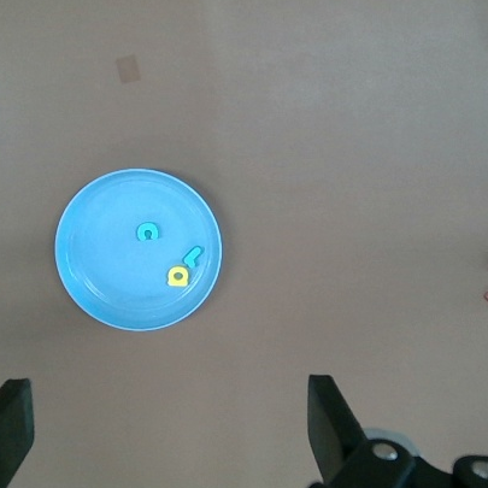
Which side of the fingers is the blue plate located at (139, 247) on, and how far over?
Looks like 6.8cm left.
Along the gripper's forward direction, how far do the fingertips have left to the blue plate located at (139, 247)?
41.0cm in the pointing direction.
